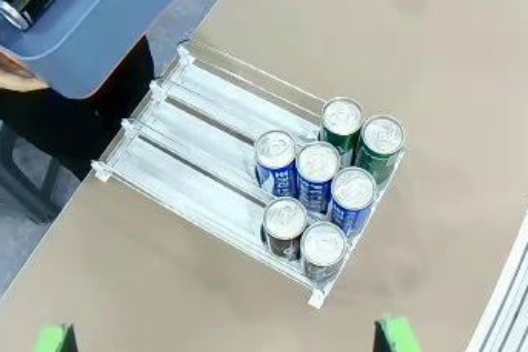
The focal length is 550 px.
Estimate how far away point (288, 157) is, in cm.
64.3
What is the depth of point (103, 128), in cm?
111.0
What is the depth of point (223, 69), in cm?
86.1
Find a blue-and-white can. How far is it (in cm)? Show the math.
Location: (353, 186)
Endpoints: (333, 201), (373, 201)
Size in the image = 373 - 333 = 40 px
Actual size ~ 4.7 cm
Distance from the camera = focal length * actual size / size in the image = 550 * 4.7 / 40 = 64.6 cm
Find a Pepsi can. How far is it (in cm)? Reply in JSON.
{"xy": [319, 159], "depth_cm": 63.5}
